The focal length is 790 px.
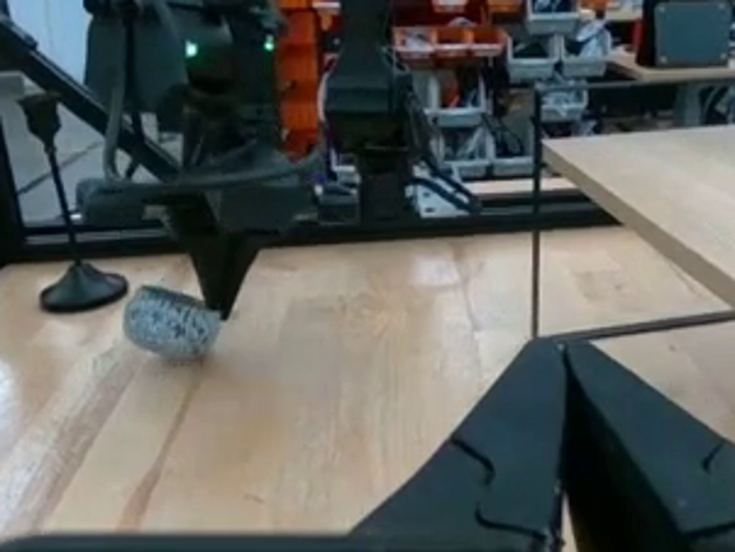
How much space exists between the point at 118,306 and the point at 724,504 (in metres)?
0.675

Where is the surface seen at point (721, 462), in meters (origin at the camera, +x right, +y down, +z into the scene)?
(0.031, 0.017, 0.067)

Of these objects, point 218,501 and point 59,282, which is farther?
point 59,282

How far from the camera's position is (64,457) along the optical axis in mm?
488

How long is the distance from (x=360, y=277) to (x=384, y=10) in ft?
0.791

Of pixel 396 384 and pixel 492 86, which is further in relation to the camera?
pixel 492 86

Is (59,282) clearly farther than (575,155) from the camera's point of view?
Yes

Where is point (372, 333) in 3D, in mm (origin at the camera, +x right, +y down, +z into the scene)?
(6, 43, 605)

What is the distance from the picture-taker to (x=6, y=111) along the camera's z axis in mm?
829

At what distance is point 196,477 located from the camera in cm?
45.5

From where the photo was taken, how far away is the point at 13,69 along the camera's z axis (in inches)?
29.72

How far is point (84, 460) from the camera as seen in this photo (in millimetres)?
483

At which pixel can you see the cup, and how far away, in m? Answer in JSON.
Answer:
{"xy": [172, 321], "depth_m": 0.578}

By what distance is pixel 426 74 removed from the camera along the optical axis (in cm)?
244.8

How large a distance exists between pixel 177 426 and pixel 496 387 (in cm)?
44.5

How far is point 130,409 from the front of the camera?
1.753ft

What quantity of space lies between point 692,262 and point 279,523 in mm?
240

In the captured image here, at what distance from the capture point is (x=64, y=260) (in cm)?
81.1
